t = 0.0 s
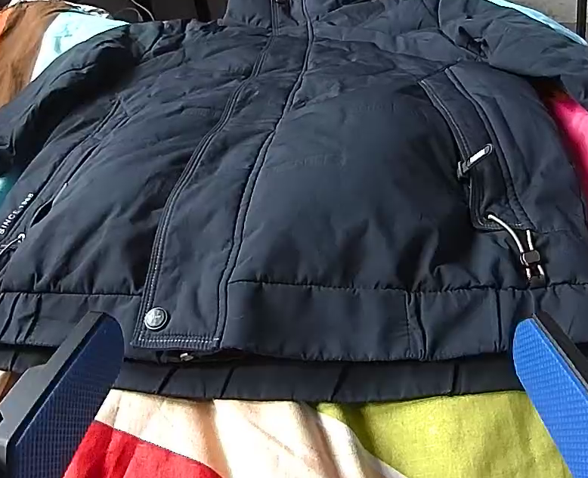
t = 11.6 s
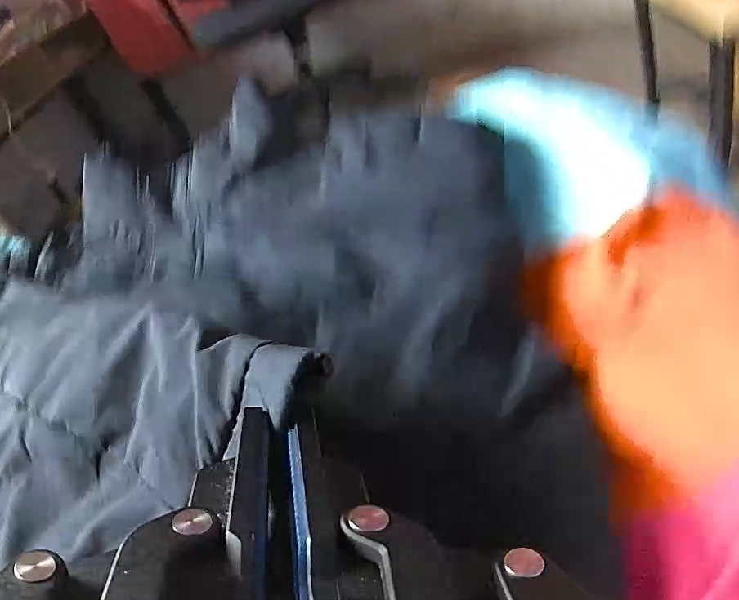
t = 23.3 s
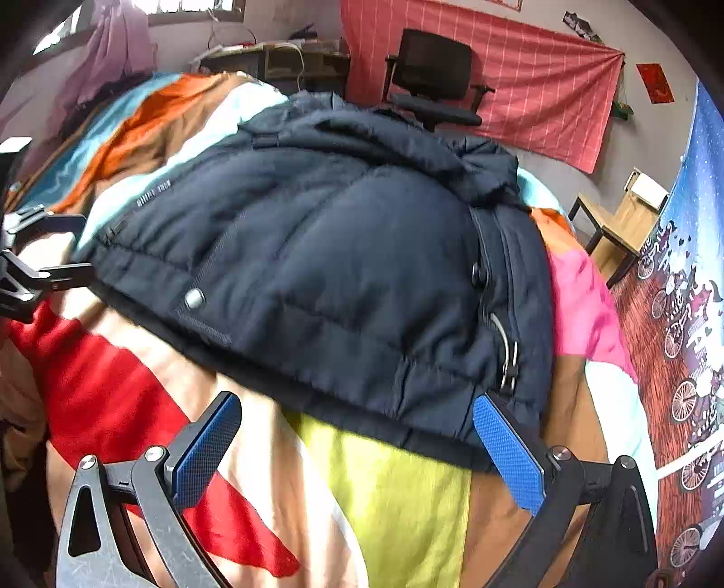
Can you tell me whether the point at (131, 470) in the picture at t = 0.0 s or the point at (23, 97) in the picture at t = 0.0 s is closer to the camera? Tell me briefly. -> the point at (131, 470) in the picture at t = 0.0 s
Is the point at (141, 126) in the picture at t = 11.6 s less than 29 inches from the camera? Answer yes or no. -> No
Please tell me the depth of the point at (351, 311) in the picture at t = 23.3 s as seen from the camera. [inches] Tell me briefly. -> I'd estimate 6.2 inches.
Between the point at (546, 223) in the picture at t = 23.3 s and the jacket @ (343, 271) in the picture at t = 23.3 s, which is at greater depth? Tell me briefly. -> That's the point at (546, 223) in the picture at t = 23.3 s.
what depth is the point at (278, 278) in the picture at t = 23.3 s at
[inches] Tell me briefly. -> 6.2 inches from the camera.
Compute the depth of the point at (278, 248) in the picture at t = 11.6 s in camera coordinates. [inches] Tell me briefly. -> It's about 13.7 inches away.
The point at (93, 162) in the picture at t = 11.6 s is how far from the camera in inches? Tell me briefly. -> I'd say 17.2 inches.
